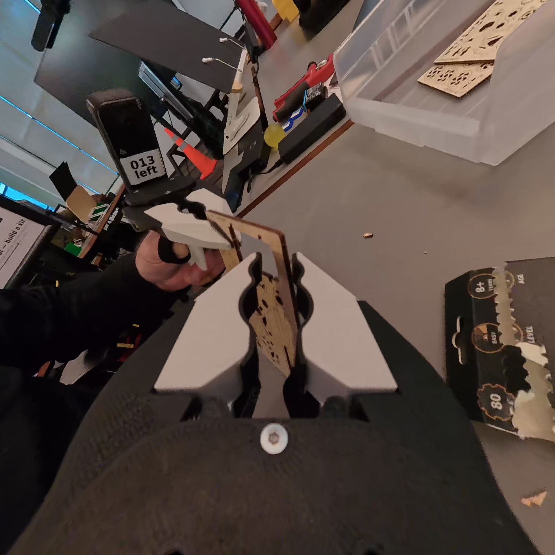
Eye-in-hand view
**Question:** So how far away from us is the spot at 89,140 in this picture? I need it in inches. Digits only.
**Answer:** 170.6

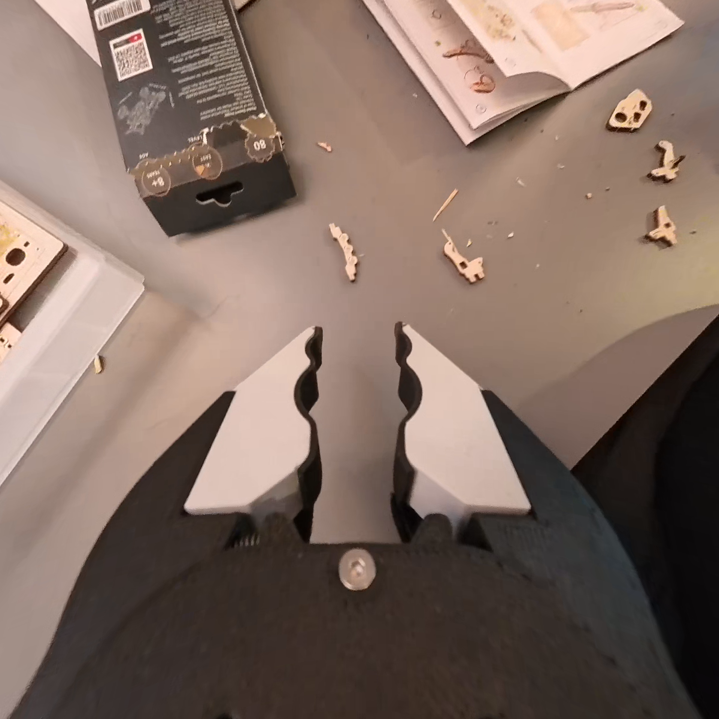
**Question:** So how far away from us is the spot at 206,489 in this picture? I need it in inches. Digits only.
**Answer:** 2.6

